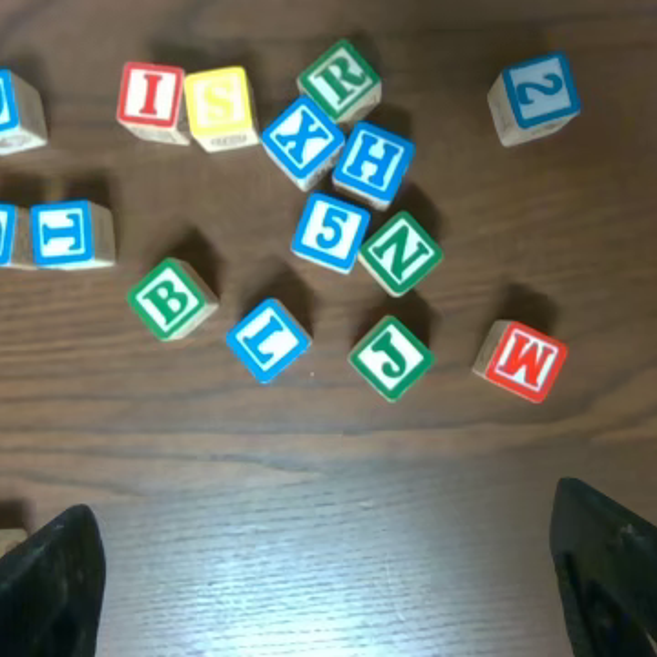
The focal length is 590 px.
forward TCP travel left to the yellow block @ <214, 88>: 9 in
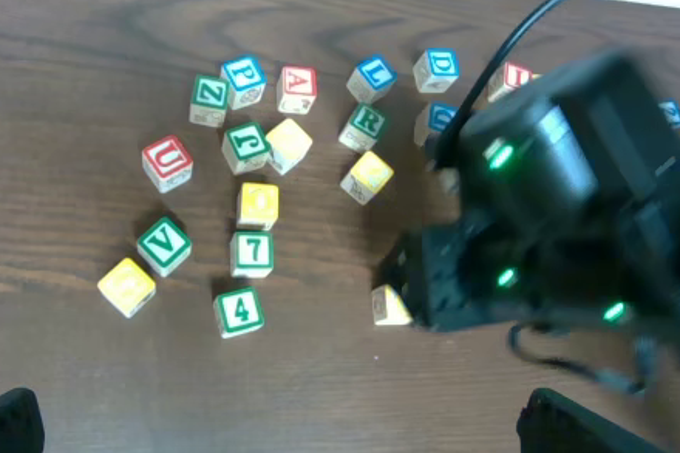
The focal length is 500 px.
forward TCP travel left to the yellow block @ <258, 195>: 12 in
